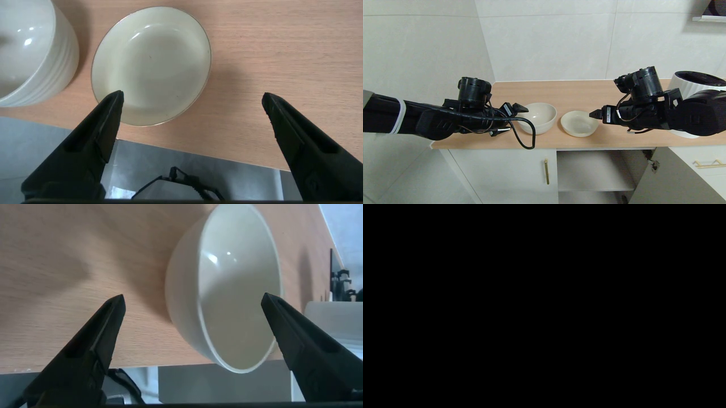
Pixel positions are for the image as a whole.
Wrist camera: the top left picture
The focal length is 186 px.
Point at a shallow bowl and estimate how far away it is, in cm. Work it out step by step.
Position in the image: (150, 65)
Edge pixels: (109, 29), (195, 101)
Apparent span = sqrt((195 - 109)**2 + (101 - 29)**2) = 112 px
Real span ~ 14.7 cm
Distance from the camera = focal length * real span / apparent span = 186 * 14.7 / 112 = 24.4 cm
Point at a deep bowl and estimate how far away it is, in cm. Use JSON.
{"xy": [28, 51], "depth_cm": 26.5}
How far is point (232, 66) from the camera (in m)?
0.234
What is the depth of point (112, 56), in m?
0.252
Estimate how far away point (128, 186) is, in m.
1.088
